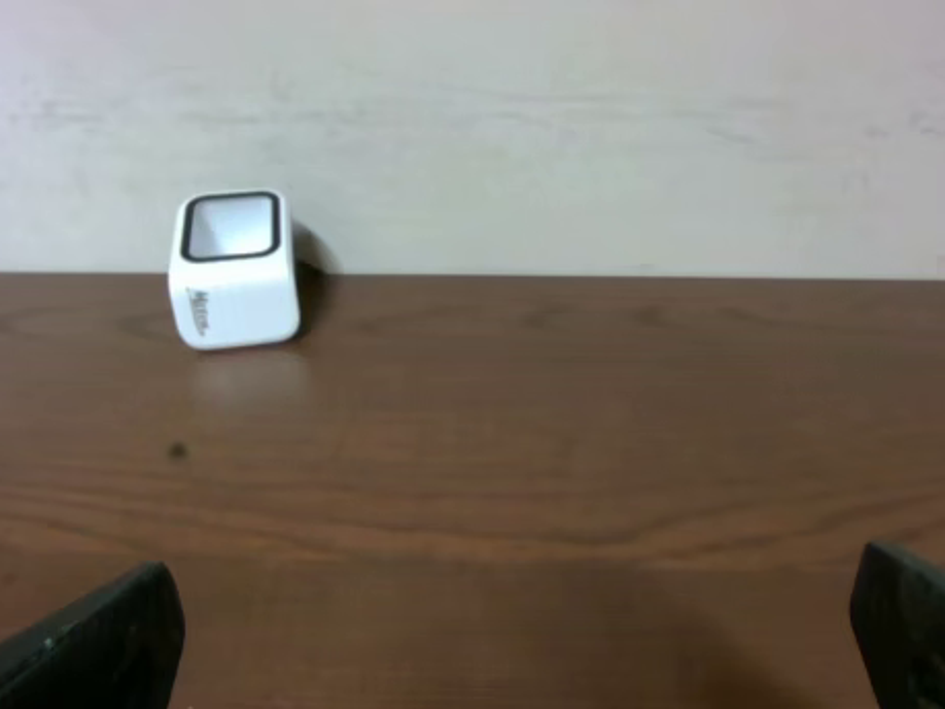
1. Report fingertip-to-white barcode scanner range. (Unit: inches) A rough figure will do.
18
